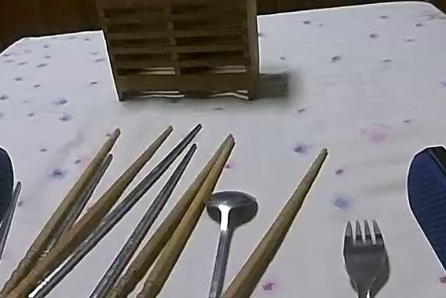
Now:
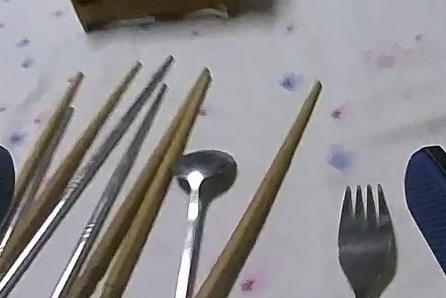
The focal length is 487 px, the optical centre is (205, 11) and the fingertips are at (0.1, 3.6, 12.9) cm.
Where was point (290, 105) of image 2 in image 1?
[301, 164]
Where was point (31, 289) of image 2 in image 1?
[75, 286]
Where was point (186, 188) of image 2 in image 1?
[216, 215]
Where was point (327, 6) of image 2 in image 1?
[333, 95]
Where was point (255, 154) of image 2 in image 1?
[272, 197]
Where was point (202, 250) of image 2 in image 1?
[230, 260]
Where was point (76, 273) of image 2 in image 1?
[118, 274]
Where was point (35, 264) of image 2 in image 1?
[79, 267]
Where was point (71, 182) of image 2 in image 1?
[113, 208]
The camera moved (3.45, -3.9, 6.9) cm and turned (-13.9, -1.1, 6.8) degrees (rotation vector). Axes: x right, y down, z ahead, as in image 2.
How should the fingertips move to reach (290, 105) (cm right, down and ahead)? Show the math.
In image 1: (301, 164)
Lens distortion: too large to triangulate
Estimated depth ≈ 29.2 cm
Right of the camera ≈ 5.2 cm
Down from the camera ≈ 5.8 cm
Offset = (right, down, depth) - fingertips = (5.2, 5.8, 29.2) - (0.1, 3.6, 12.9) = (5.1, 2.2, 16.3) cm
Between the fingers? no
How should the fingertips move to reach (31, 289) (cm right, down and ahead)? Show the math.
In image 1: (75, 286)
Lens distortion: significant, but it mostly cancels in the depth
Corrected for the turn = (75, 286) rotated by (13.9, 1.1, -6.8) degrees = (121, 157)
Shift in y = 157 - 289 = -132 px
Pixels from centre = 157 - 11 = 146 px
Depth = (focal length × move down - pixels from centre × move ahead) / shift = (487 × (-3.9) - 146 × 6.9) / (-132) = (-1899.3 - 1007.4) / (-132) = -2906.7 / (-132) = 22.0 cm
Right of the camera ≈ -9.4 cm
Down from the camera ≈ 15.0 cm
Offset = (right, down, depth) - fingertips = (-9.4, 15.0, 22.0) - (0.1, 3.6, 12.9) = (-9.5, 11.4, 9.1) cm
Between the fingers? no
